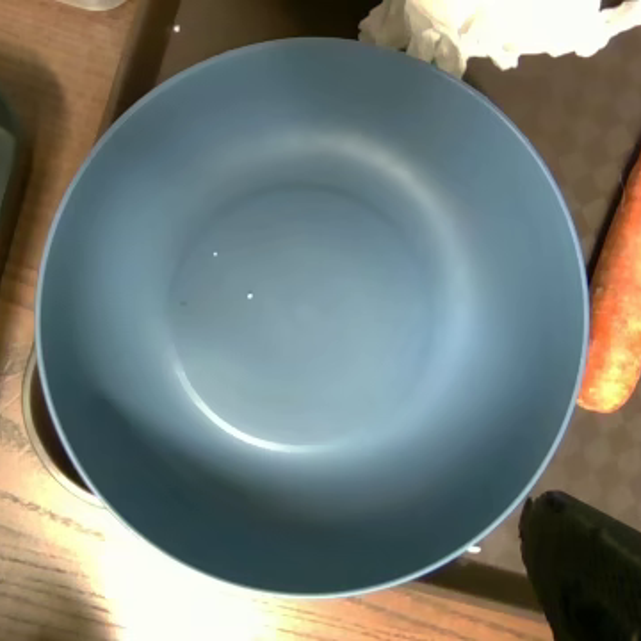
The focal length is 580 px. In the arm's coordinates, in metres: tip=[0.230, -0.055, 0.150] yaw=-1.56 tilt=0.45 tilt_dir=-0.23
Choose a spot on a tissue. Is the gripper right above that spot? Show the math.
Tissue: at (447, 32)
Spot straight below the gripper: (208, 391)
Offset right in the image ≈ 0.095 m
Offset up in the image ≈ 0.150 m
Image right, in the arm's axes = (cos(yaw), sin(yaw)) = (cos(-1.56), sin(-1.56)) = (0.011, -1.000)
Image up, in the arm's axes = (-sin(yaw), cos(yaw)) = (1.000, 0.011)
Move = offset right × image right + offset up × image up = 0.095 × (0.011, -1.000) + 0.150 × (1.000, 0.011) = (0.151, -0.093) m
Goal = tip + move = (0.230, -0.055) + (0.151, -0.093) = (0.381, -0.148) m
Length of the move = √(0.151² + (-0.093)²) = 0.177 m
Lined up (within 0.02 m)? 0.177 ≥ 0.02, so no
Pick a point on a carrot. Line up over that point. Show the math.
Carrot: at (629, 269)
Spot straight below the gripper: (208, 391)
Offset right in the image ≈ 0.177 m
Offset up in the image ≈ 0.055 m
Image right, in the arm's axes = (cos(yaw), sin(yaw)) = (cos(-1.56), sin(-1.56)) = (0.011, -1.000)
Image up, in the arm's axes = (-sin(yaw), cos(yaw)) = (1.000, 0.011)
Move = offset right × image right + offset up × image up = 0.177 × (0.011, -1.000) + 0.055 × (1.000, 0.011) = (0.057, -0.176) m
Goal = tip + move = (0.230, -0.055) + (0.057, -0.176) = (0.287, -0.231) m
Length of the move = √(0.057² + (-0.176)²) = 0.185 m
Lined up already (within 0.02 m)? 0.185 ≥ 0.02, so no
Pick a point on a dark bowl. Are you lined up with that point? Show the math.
Dark bowl: at (312, 291)
Spot straight below the gripper: (208, 391)
Offset right in the image ≈ 0.044 m
Offset up in the image ≈ 0.045 m
Image right, in the arm's axes = (cos(yaw), sin(yaw)) = (cos(-1.56), sin(-1.56)) = (0.011, -1.000)
Image up, in the arm's axes = (-sin(yaw), cos(yaw)) = (1.000, 0.011)
Move = offset right × image right + offset up × image up = 0.044 × (0.011, -1.000) + 0.045 × (1.000, 0.011) = (0.045, -0.044) m
Goal = tip + move = (0.230, -0.055) + (0.045, -0.044) = (0.275, -0.099) m
Length of the move = √(0.045² + (-0.044)²) = 0.063 m
Lined up (within 0.02 m)? 0.063 ≥ 0.02, so no
